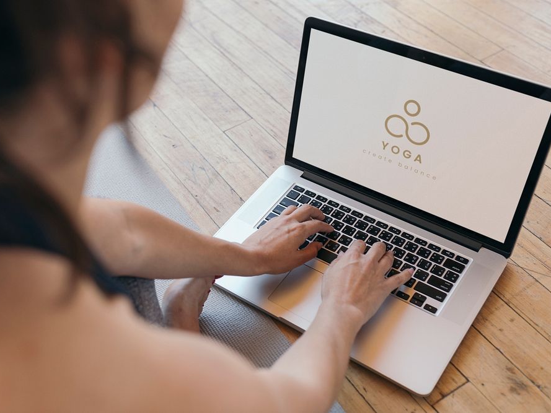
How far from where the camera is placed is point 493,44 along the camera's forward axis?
160cm

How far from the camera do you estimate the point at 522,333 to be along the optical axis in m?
0.91

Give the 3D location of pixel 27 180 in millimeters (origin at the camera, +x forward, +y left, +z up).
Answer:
(363, 150, 16)

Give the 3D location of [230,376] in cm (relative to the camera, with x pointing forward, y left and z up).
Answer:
(50, 4, -14)

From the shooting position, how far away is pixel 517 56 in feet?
5.06

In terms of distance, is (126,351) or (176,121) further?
(176,121)

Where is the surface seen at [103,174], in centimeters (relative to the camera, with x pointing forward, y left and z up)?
(129, 37, 7)

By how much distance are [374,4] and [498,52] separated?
42 centimetres

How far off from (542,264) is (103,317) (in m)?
0.81

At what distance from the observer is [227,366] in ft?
1.66

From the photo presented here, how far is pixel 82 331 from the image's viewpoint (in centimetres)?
44

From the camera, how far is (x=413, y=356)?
87cm

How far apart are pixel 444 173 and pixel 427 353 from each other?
297 millimetres

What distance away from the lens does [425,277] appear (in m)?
0.97

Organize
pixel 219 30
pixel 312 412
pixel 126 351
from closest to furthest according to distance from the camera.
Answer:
pixel 126 351 < pixel 312 412 < pixel 219 30

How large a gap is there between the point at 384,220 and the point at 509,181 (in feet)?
0.74

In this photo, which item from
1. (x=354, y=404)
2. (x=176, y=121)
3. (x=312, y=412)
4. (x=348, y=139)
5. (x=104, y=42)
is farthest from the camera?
(x=176, y=121)

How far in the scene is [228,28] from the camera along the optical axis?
1.72 m

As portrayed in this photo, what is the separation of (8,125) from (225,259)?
59 cm

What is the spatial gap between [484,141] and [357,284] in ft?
0.98

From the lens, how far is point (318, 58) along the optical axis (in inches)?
40.8

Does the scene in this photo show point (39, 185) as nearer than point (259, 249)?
Yes

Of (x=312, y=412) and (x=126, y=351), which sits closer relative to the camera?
(x=126, y=351)
